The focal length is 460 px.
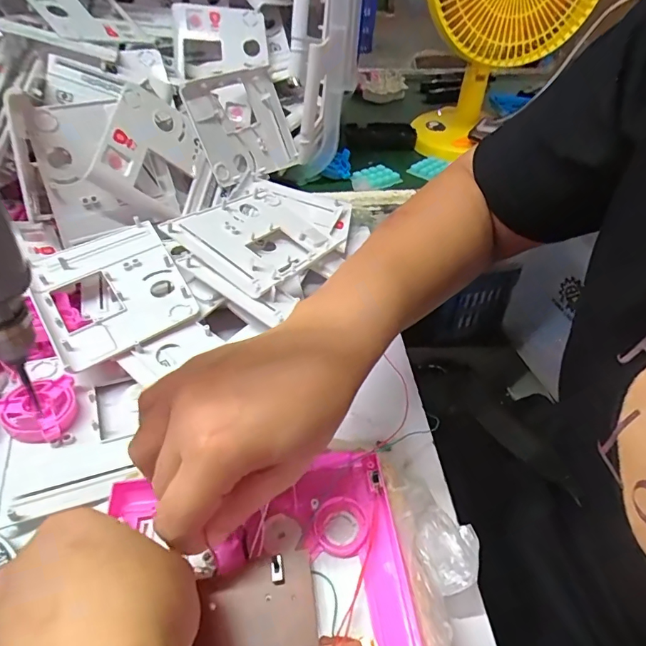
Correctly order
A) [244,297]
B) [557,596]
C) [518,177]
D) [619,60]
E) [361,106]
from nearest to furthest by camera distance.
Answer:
[619,60] < [557,596] < [518,177] < [244,297] < [361,106]

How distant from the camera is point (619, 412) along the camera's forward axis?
214 mm

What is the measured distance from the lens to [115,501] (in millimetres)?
271

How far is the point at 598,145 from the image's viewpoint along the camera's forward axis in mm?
257

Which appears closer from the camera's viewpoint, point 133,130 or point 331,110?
point 133,130

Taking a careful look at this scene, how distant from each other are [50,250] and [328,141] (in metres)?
0.36

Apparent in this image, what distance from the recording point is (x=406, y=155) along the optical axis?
0.70m

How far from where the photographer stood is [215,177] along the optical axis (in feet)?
1.71

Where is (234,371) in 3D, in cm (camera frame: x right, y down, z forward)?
(-4.2, 2.3, 21.9)

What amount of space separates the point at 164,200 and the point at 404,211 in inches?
11.26

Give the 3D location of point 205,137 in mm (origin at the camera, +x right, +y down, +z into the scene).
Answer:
(-131, -206, 511)

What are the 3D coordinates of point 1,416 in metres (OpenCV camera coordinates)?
(-0.226, 0.066, 0.323)

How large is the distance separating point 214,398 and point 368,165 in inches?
21.14

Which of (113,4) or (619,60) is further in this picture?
(113,4)

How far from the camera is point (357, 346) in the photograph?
23.9 cm

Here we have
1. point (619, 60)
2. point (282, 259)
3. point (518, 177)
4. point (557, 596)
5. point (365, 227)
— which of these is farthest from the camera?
point (365, 227)

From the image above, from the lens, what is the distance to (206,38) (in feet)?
1.91

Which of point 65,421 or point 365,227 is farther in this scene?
point 365,227

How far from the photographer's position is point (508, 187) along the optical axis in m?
0.32

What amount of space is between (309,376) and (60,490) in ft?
0.67

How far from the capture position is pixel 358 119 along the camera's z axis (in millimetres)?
852

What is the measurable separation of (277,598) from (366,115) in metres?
0.82

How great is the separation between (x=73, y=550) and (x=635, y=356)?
0.819 feet
